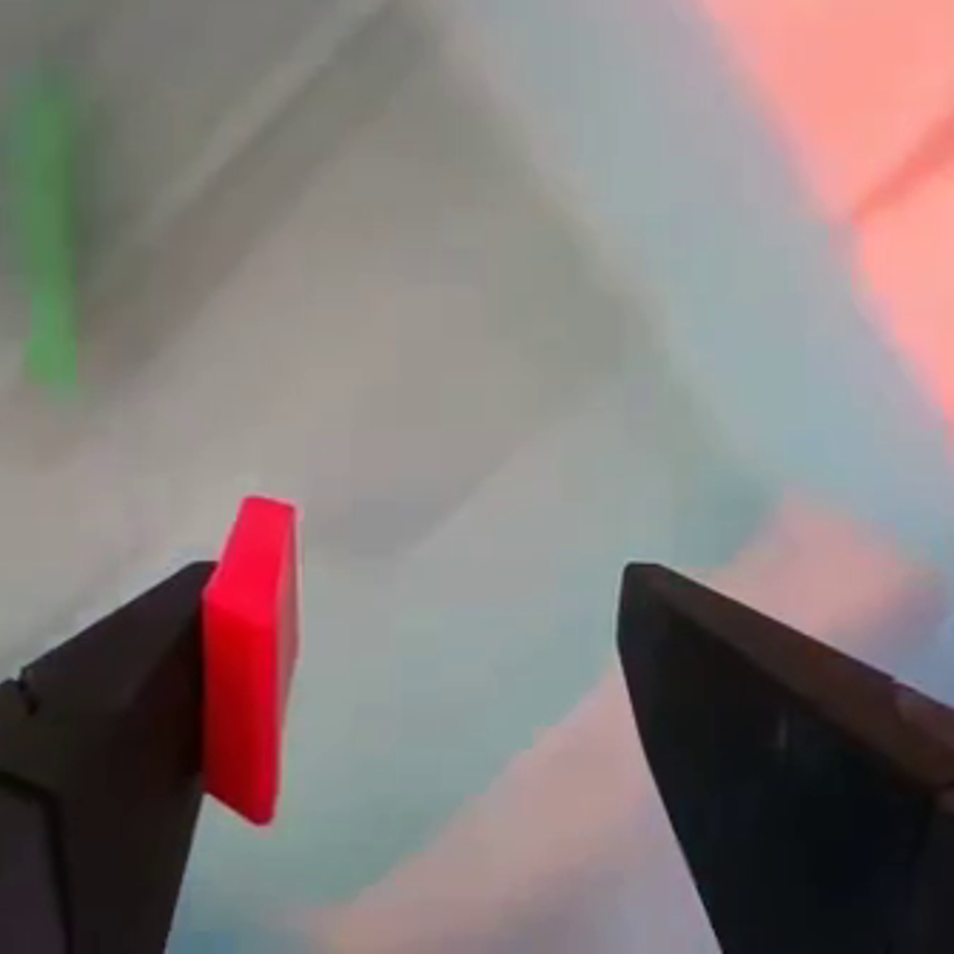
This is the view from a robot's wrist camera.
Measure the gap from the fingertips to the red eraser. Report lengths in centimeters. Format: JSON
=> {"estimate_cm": 3.0}
